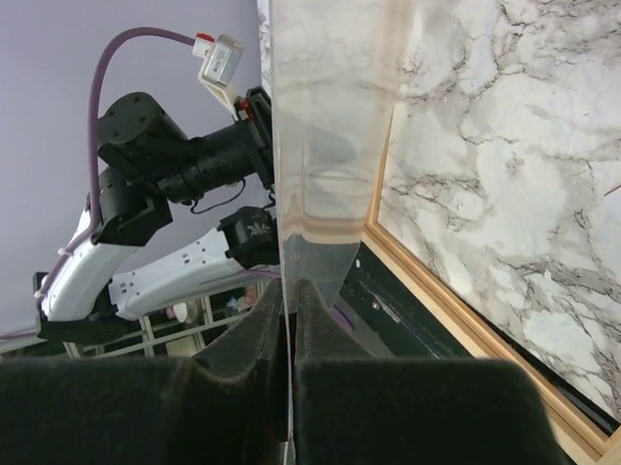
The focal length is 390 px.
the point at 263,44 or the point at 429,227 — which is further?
the point at 263,44

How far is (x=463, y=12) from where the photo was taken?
30.1cm

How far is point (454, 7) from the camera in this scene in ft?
1.010

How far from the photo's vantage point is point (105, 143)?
34.8cm

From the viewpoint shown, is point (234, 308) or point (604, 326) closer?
point (604, 326)

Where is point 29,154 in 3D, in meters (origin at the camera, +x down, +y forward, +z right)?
(-0.137, 0.676, -0.490)

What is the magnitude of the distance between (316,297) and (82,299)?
502mm

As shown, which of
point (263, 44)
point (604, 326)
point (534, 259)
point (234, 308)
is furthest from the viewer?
point (234, 308)

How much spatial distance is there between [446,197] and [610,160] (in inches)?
5.67

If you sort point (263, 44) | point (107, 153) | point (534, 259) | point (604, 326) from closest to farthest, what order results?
point (604, 326)
point (534, 259)
point (107, 153)
point (263, 44)

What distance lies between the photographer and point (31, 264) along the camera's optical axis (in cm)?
76.0

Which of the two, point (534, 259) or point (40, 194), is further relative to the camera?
point (40, 194)

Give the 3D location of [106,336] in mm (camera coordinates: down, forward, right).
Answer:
(154, 576, -302)

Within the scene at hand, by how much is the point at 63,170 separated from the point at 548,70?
76.1cm

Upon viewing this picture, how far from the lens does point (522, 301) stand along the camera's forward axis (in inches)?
12.28

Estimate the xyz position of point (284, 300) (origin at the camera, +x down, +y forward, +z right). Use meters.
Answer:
(0.020, 0.113, -0.008)

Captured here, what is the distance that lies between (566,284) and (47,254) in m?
0.854

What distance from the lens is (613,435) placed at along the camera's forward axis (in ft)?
0.860

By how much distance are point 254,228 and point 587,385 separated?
42.8 cm

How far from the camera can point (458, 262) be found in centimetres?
36.9

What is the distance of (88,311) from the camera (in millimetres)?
536

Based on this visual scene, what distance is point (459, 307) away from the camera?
1.216 feet

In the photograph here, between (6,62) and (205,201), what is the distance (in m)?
0.405
